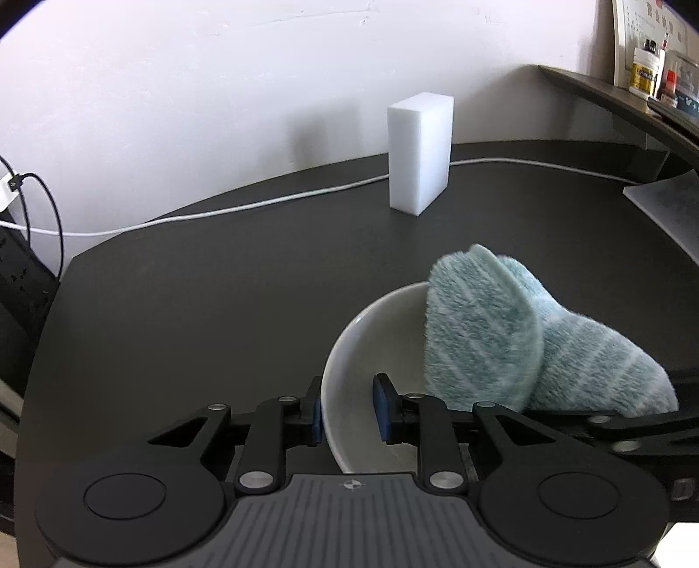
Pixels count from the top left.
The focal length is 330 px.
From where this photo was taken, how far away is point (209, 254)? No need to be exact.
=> about 27 centimetres
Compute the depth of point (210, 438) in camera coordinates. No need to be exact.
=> about 7 centimetres
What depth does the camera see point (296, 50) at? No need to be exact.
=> about 25 centimetres
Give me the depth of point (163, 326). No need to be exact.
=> about 22 centimetres
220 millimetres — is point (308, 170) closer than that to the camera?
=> no
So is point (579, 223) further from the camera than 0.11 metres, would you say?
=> yes
